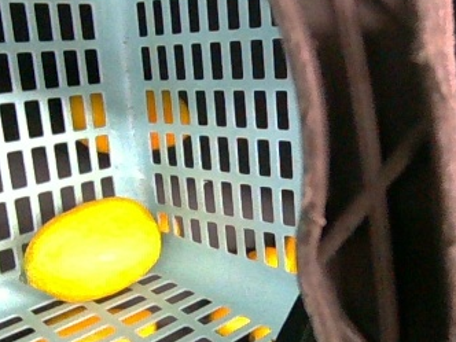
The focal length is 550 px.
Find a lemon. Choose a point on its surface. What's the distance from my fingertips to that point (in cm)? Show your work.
Where the fingertips would meet: pixel (351, 280), depth ≈ 10.2 cm
Lemon: pixel (92, 247), depth ≈ 30.7 cm
Forward = object depth − fingertip depth = 30.7 − 10.2 = 20.5 cm
Right of the fingertips ≈ -12.7 cm
Down from the fingertips ≈ 2.5 cm
Straight-line distance = √(forward² + right² + down²) = √(20.5² + (-12.7)² + 2.5²) = 24.2 cm
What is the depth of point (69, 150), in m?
0.322
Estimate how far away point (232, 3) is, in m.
0.281
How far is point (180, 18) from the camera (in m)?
0.306
